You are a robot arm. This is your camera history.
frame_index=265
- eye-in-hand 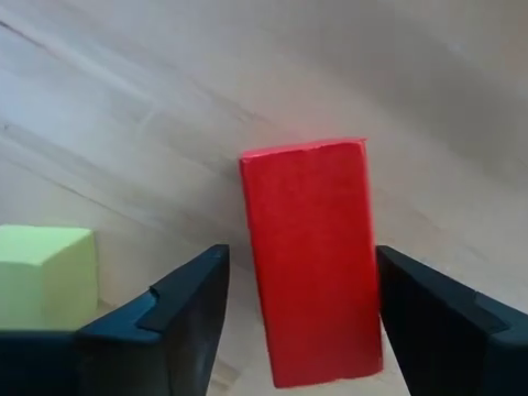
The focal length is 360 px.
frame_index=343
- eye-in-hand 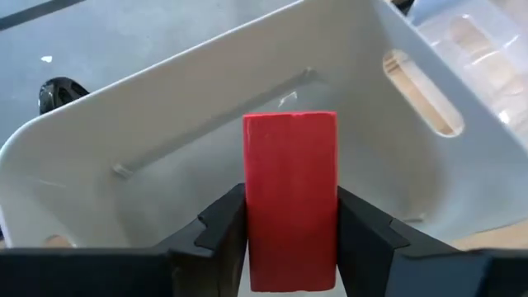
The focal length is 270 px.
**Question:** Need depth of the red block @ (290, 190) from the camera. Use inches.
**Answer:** 3.4 in

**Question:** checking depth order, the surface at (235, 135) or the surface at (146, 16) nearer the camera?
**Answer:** The surface at (235, 135)

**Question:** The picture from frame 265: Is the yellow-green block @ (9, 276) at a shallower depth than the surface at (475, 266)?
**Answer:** Yes

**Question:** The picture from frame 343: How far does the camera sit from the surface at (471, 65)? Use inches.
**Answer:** 8.7 in

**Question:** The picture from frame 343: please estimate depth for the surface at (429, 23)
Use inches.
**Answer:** 9.2 in

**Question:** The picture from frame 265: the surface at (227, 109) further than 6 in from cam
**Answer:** No

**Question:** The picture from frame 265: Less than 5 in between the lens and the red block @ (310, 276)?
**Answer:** Yes

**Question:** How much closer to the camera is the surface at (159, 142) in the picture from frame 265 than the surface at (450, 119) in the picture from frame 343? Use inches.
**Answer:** 3.7 in

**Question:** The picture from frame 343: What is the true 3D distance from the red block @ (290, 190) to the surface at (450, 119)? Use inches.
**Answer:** 7.0 in

